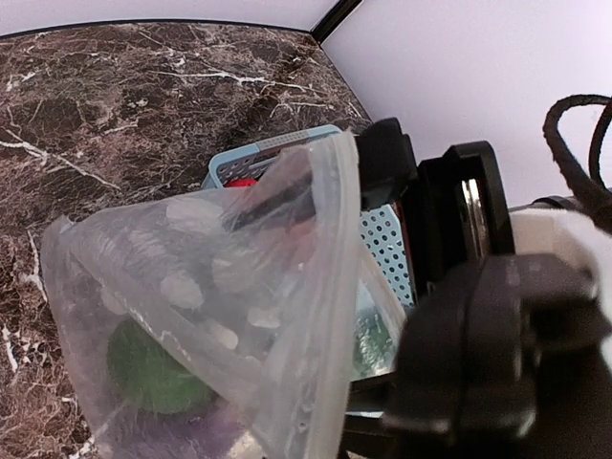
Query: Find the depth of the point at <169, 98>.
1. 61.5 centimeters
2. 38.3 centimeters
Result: 2.
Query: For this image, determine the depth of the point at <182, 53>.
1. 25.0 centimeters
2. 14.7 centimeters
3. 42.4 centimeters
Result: 3.
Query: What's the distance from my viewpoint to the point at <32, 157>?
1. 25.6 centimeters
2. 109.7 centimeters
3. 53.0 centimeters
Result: 1.
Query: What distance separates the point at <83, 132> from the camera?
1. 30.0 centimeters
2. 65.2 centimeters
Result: 1.
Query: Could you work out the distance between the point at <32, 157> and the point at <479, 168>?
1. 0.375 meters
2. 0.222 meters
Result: 1.
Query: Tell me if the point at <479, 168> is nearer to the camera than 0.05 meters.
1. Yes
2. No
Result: 2.
